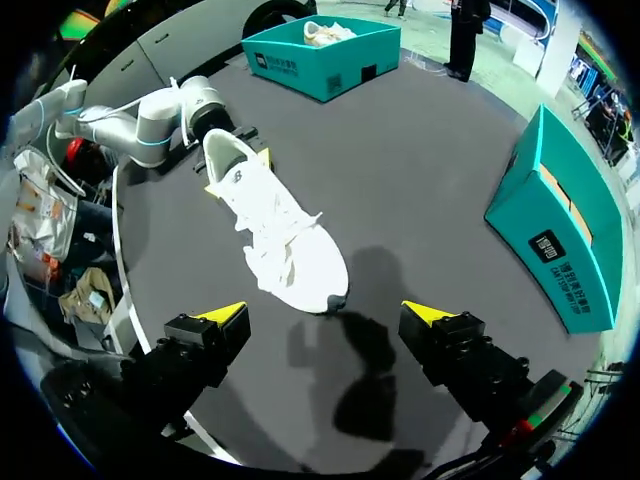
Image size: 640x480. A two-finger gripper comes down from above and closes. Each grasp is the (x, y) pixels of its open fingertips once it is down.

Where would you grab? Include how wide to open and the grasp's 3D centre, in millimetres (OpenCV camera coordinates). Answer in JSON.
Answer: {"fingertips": [[230, 217], [289, 183]], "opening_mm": 88, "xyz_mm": [-83, -38, 260]}

